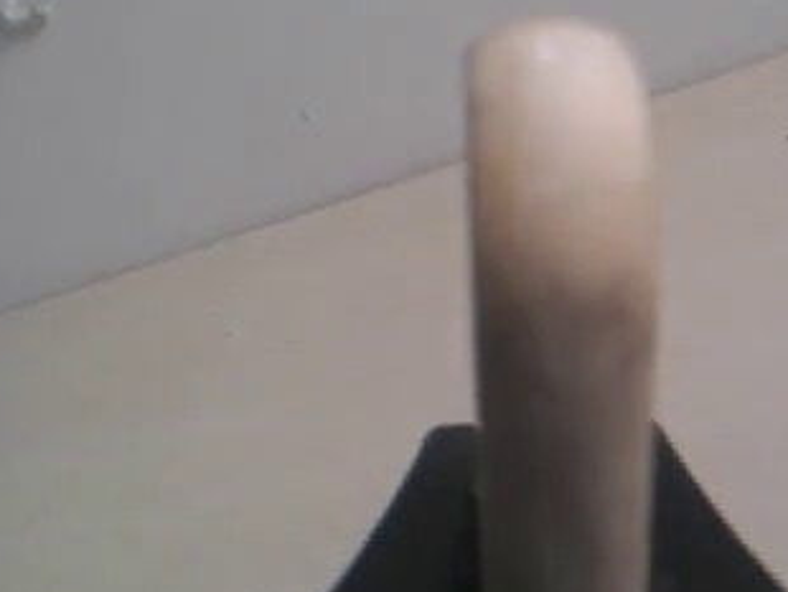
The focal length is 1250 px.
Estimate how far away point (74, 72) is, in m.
0.51
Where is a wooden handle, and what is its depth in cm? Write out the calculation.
Pixel: (560, 143)
Opposite edges: (484, 426), (649, 421)
Size in pixels = √((649 - 484)² + (426 - 421)²) = 165 px
True size ≈ 1.0 cm
Depth = focal length · true size / size in pixels = 1250 · 1.0 / 165 = 7.6 cm
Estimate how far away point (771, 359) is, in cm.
35.5
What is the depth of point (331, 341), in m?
0.46
